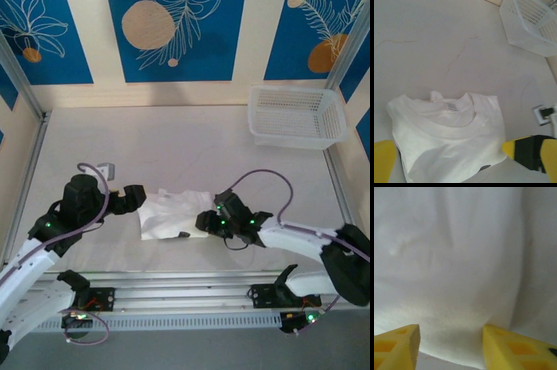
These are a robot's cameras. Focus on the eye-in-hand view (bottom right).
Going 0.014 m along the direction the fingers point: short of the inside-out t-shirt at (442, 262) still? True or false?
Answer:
true
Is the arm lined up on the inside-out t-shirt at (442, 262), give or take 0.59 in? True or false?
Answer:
false
